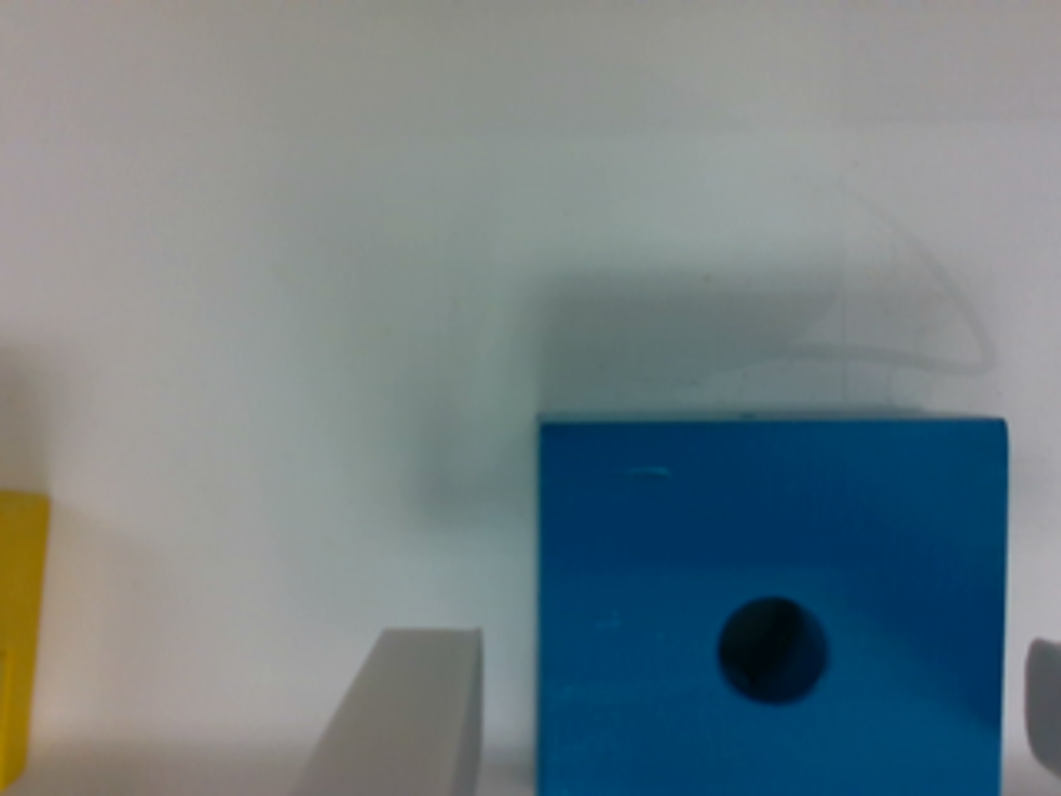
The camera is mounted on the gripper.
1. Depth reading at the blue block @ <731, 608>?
0.153 m.
